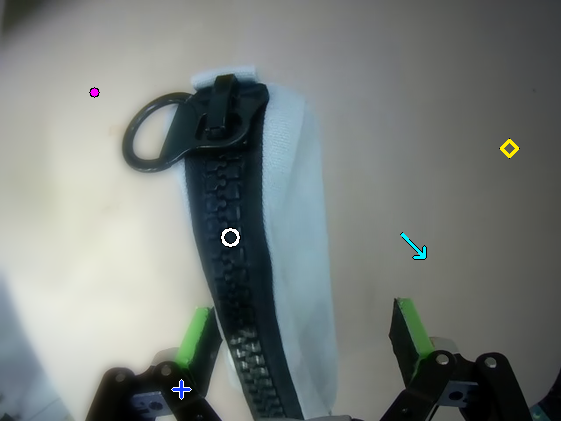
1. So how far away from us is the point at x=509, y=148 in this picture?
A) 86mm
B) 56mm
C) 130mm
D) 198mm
D)
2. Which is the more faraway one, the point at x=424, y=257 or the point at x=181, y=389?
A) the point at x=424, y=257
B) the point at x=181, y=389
A)
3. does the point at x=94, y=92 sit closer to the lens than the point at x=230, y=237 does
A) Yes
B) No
B)
